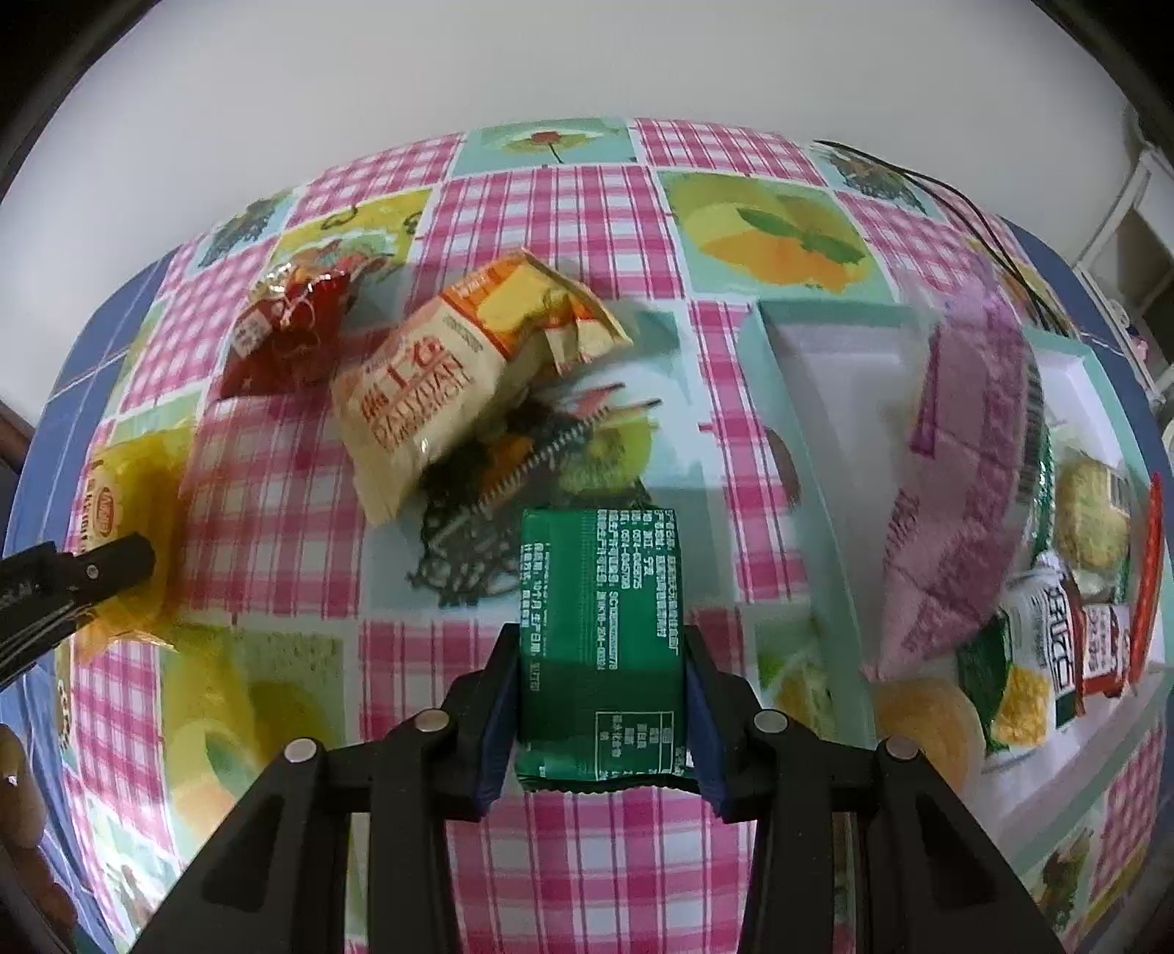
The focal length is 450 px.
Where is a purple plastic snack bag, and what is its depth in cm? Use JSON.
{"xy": [972, 461], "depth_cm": 7.5}
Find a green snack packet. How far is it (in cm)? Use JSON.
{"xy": [601, 720], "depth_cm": 9.9}
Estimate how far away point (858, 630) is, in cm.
10.0
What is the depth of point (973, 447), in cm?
7.5
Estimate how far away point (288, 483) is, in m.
0.153
